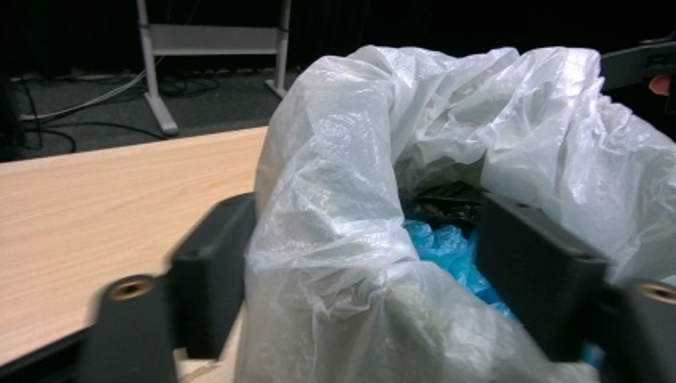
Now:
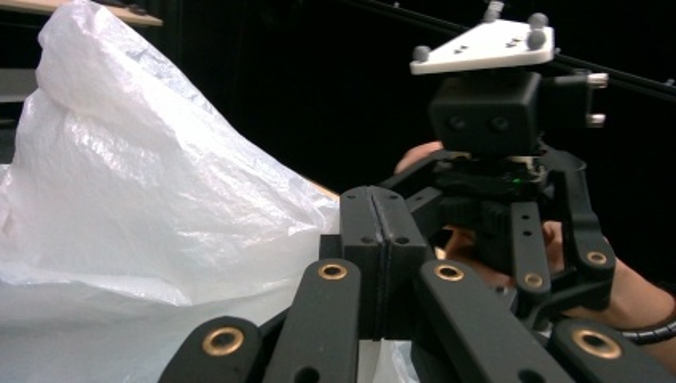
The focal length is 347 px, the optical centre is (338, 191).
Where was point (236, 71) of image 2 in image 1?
[414, 29]
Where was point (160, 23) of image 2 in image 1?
out of view
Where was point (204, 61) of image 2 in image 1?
[385, 19]
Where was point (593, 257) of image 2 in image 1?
out of view
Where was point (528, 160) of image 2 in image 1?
out of view
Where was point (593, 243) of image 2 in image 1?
out of view
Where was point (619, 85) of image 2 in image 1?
out of view
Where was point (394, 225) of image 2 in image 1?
on the gripper
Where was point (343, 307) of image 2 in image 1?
on the gripper
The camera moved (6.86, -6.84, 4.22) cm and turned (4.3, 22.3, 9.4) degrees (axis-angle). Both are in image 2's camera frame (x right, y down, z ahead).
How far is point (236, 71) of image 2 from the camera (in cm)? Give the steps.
Same point in image 1: (414, 29)
Lens distortion: small
With the camera's turn undone = (414, 29) rotated by (-4.3, -22.3, -9.4) degrees = (253, 60)
Disparity in x = 253 − 236 = 17 px
Pixels from centre = 253 − 338 = -85 px
Depth = (focal length × move right − pixels from centre × move ahead) ÷ disparity = (347 × 6.86 − (-85) × 4.22) ÷ 17 = (2380.42 − (-358.7)) ÷ 17 = 2739.12 ÷ 17 = 161.1 cm
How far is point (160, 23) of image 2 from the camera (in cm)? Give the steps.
Same point in image 1: out of view, so can't triangulate
Depth ≈ 153.3 cm
